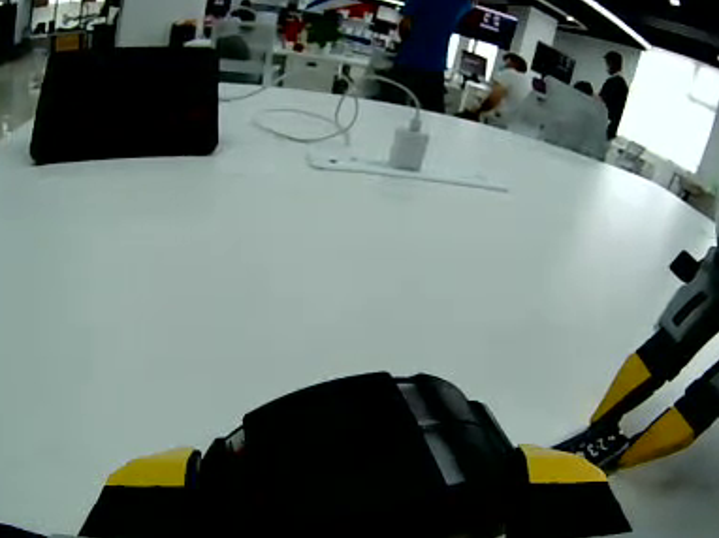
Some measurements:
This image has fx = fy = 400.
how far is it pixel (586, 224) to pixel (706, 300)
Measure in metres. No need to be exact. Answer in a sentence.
Going straight from pixel (586, 224) to pixel (706, 300) covers 0.39 m.
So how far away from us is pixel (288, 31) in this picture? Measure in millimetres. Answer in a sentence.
From the lens, pixel (288, 31) is about 3343 mm away.
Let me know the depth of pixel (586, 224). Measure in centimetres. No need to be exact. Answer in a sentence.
Pixel (586, 224) appears at a camera distance of 52 cm.
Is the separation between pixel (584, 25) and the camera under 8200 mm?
Yes
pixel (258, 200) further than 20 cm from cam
Yes
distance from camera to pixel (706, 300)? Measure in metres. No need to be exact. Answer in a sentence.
Along the camera's viewing axis, pixel (706, 300) is 0.17 m out.
